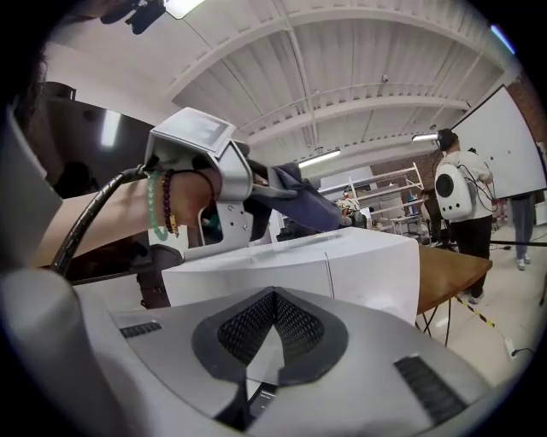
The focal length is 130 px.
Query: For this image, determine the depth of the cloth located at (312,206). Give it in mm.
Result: Close to 204 millimeters.
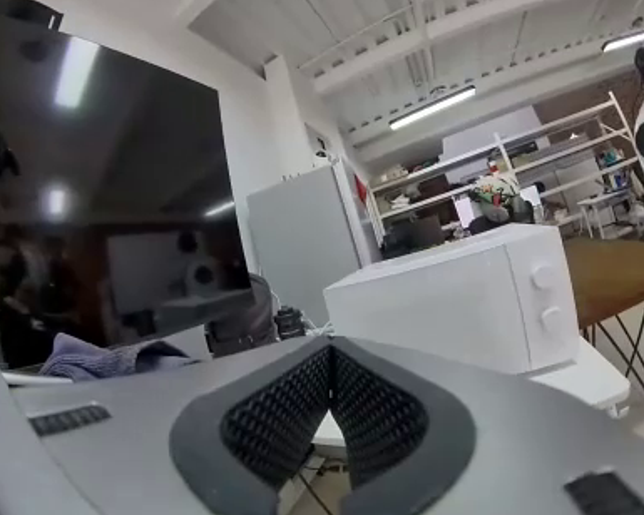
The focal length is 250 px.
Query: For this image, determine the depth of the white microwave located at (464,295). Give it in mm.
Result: Close to 412 millimeters.
